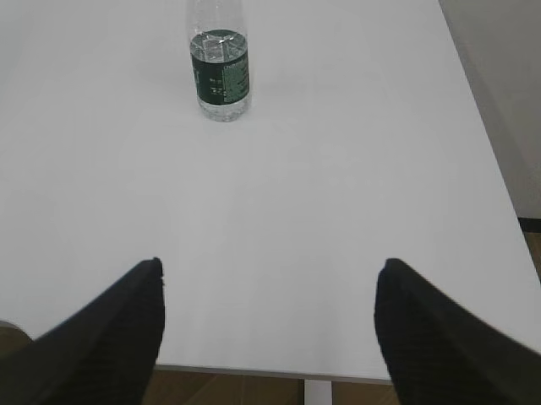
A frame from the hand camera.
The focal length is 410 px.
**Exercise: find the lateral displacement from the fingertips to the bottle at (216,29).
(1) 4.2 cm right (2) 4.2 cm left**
2

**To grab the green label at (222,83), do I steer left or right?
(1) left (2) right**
1

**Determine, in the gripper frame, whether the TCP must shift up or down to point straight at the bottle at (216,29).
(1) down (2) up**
2

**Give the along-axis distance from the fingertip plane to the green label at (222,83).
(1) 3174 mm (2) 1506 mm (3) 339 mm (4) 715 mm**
3

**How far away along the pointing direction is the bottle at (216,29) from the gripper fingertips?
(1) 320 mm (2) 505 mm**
1

